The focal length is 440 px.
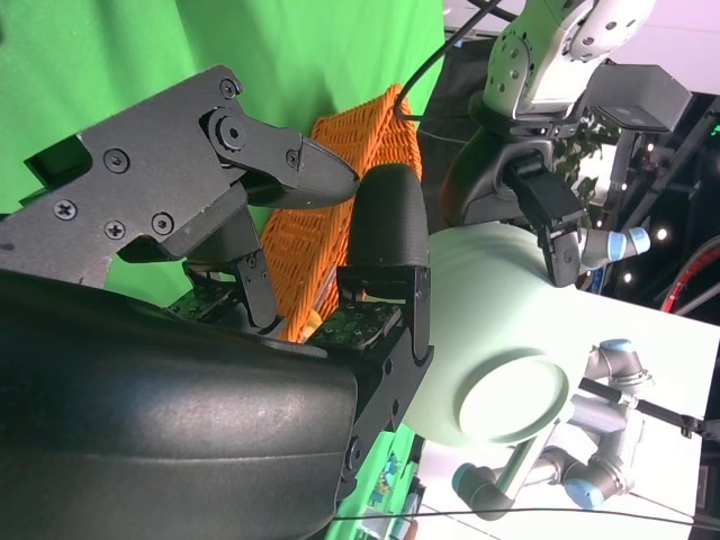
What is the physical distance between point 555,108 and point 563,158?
4468 millimetres

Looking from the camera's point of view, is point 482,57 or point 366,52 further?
point 482,57

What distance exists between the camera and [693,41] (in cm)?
203.1

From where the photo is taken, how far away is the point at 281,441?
0.286 ft

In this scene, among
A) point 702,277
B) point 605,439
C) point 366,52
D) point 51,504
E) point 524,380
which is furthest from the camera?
point 702,277

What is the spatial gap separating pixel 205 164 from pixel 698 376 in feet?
7.398

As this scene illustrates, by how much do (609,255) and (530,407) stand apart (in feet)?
3.282

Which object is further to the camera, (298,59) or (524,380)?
(298,59)

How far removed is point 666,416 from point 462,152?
2.498 feet

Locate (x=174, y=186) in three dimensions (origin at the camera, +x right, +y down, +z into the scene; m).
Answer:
(-0.045, -0.020, 0.103)

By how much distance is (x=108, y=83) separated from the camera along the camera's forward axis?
0.231m

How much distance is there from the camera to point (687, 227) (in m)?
5.900

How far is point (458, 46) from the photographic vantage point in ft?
3.829

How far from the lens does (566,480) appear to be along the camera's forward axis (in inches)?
59.06

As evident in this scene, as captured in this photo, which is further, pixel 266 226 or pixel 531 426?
pixel 266 226

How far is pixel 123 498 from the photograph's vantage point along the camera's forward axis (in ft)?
0.216

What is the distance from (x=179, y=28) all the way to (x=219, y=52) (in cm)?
3.9

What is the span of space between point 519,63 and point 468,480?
1.412 m

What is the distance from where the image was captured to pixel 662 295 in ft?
19.410

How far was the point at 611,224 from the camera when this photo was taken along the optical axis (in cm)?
613.7

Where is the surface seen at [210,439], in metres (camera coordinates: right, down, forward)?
(-0.027, 0.029, 0.075)

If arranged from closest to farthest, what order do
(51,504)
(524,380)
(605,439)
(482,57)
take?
(51,504)
(524,380)
(482,57)
(605,439)

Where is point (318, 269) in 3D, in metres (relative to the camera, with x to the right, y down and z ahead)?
(-0.039, 0.000, 0.351)
